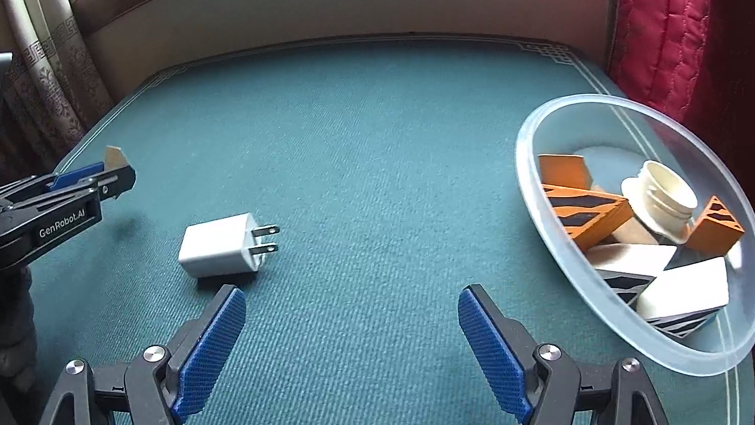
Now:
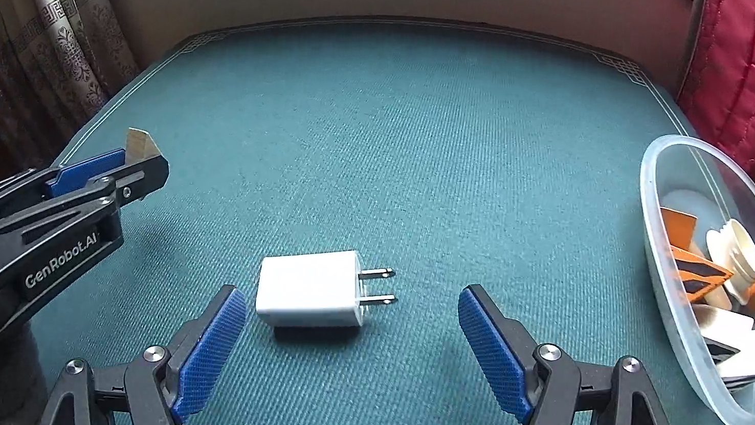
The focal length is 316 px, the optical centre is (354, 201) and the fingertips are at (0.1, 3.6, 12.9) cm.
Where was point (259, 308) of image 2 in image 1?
[180, 260]
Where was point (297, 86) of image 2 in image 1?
[245, 104]
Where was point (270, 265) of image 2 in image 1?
[191, 230]
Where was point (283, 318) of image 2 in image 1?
[198, 268]
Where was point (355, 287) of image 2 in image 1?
[247, 239]
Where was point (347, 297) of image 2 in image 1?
[238, 245]
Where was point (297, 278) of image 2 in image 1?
[207, 236]
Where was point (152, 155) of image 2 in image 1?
[124, 165]
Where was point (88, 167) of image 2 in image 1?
[77, 174]
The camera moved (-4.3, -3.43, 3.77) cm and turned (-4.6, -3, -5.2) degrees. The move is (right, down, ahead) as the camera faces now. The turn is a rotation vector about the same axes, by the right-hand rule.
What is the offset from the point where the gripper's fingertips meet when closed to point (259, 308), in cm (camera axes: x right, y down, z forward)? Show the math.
Same point in image 1: (180, 260)
Lens distortion: large, but it has little effect on this depth
Corrected for the turn = (180, 260) rotated by (4.6, 3, 5.2) degrees = (199, 218)
Parallax in y = 218 - 308 = -90 px
Pixels from centre = 218 - 201 = 17 px
Depth = (focal length * move down - pixels from centre * move ahead) / parallax = (316 * (-3.43) - 17 * 3.77) / (-90) = (-1083.88 - 64.09) / (-90) = -1147.97 / (-90) = 12.8 cm
Right of the camera: about -4.1 cm
Down from the camera: about 4.6 cm
Offset = (right, down, depth) - fingertips = (-4.1, 4.6, 12.8) - (0.1, 3.6, 12.9) = (-4.2, 1.0, -0.1) cm
Between the fingers? maybe
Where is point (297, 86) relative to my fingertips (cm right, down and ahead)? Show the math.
Same point in image 1: (245, 104)
Lens distortion: too large to triangulate
Estimated depth: about 27.9 cm
Right of the camera: about -5.4 cm
Down from the camera: about -10.9 cm
Offset = (right, down, depth) - fingertips = (-5.4, -10.9, 27.9) - (0.1, 3.6, 12.9) = (-5.5, -14.5, 15.0) cm
Between the fingers? no
